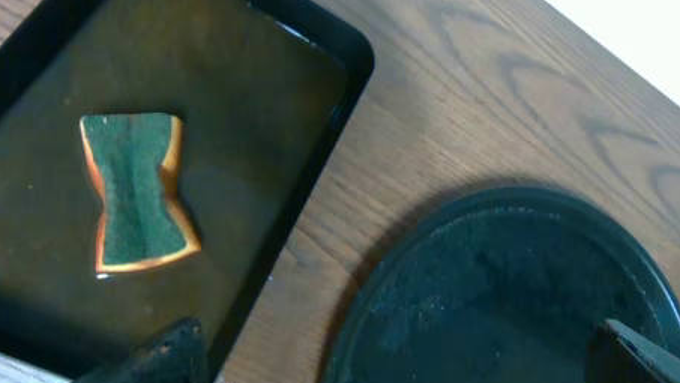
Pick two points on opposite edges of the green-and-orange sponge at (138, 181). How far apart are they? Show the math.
True size: about 9.1 cm
Edge pixels: (132, 115), (148, 268)
Apparent size = sqrt((148 - 132)^2 + (268 - 115)^2) = 154 px
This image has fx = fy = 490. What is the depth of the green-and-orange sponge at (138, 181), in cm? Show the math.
Depth = focal length * true size / apparent size = 490 * 9.1 / 154 = 29.0 cm
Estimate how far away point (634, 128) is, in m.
0.513
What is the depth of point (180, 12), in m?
0.344
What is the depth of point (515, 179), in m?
0.435
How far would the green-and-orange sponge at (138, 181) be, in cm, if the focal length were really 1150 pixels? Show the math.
Depth = focal length * true size / apparent size = 1150 * 9.1 / 154 = 68.0 cm
